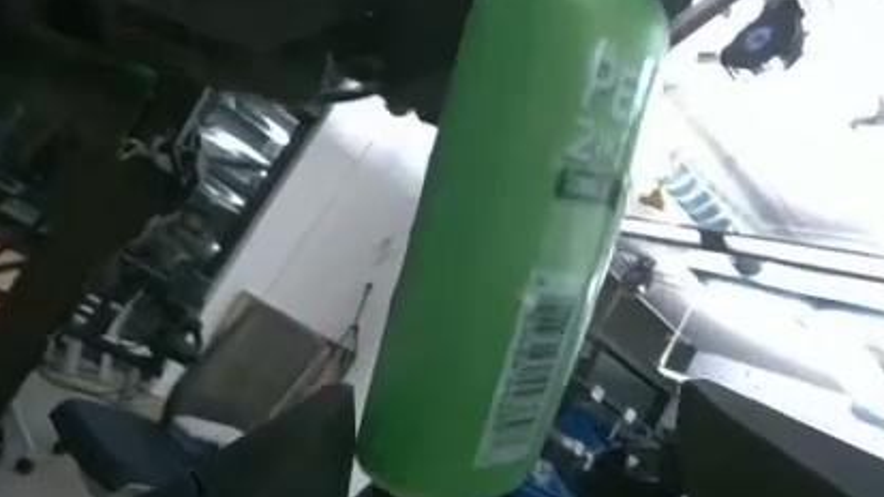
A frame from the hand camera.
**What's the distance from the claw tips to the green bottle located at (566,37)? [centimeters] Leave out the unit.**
5.4

